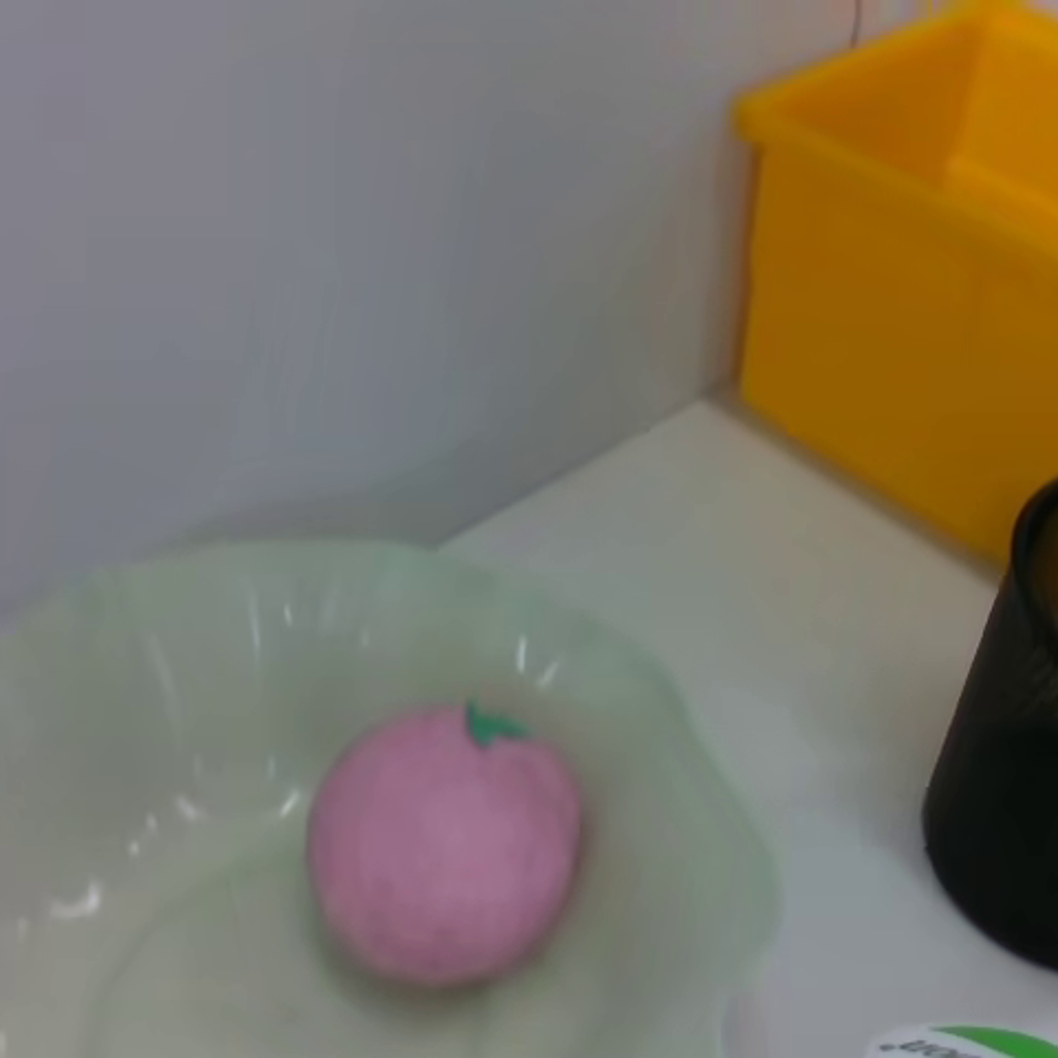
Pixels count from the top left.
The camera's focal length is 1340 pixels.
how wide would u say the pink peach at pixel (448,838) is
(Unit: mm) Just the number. 63
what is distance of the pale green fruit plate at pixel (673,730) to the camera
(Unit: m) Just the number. 0.329
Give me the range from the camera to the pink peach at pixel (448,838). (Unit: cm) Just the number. 29.7
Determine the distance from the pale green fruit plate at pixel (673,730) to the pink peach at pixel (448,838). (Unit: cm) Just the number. 6.3
